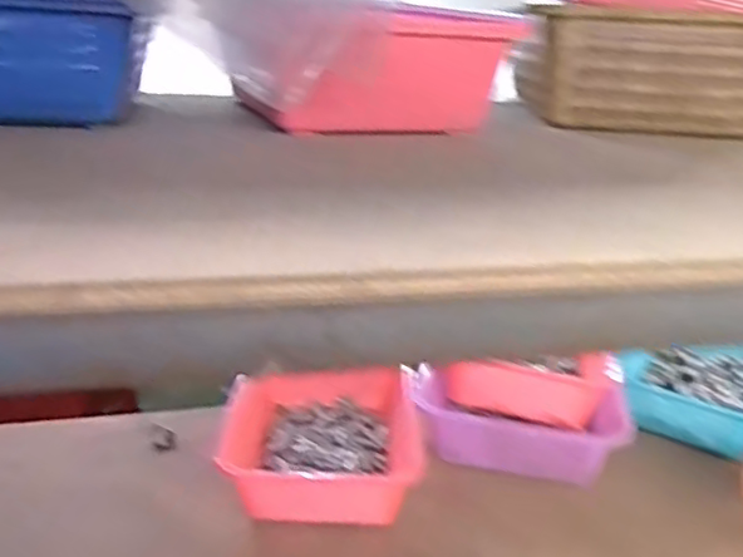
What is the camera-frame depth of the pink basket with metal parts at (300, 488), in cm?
77.8
